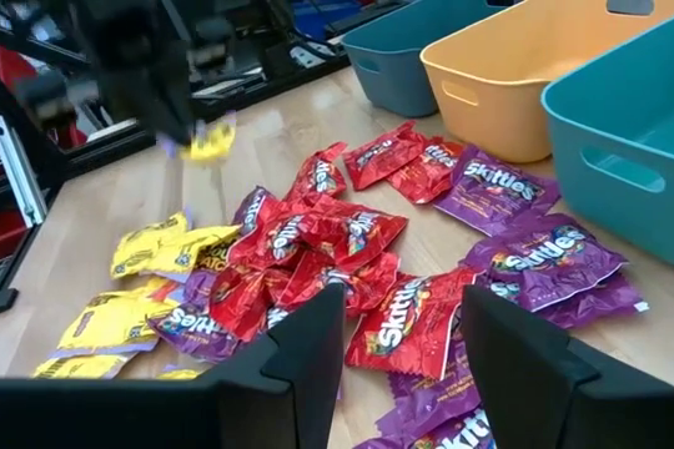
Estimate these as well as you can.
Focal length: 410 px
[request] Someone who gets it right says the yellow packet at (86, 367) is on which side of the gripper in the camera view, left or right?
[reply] Left.
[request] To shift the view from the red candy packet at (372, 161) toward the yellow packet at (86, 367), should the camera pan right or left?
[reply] Left.
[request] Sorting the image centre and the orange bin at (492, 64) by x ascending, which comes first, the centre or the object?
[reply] The centre.
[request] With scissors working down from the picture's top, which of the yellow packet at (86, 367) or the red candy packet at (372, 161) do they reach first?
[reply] The red candy packet.
